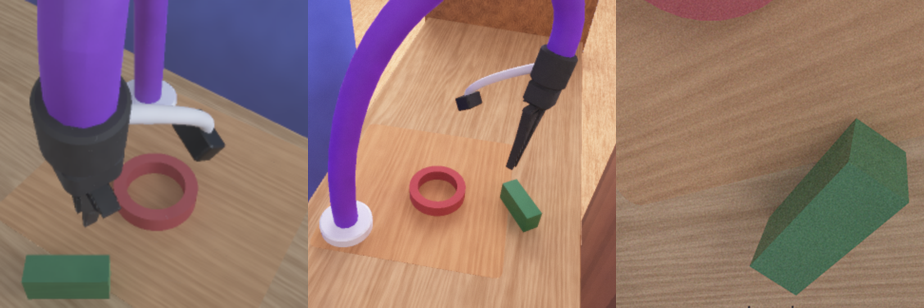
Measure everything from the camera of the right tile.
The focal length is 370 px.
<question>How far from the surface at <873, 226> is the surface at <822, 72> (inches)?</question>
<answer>3 in</answer>
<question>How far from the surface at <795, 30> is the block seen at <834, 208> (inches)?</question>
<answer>3 in</answer>
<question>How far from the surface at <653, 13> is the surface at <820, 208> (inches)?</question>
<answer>5 in</answer>
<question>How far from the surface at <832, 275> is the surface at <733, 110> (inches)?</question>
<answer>5 in</answer>
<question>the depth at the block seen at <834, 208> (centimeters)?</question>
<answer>17 cm</answer>
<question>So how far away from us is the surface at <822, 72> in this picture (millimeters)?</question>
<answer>182 mm</answer>
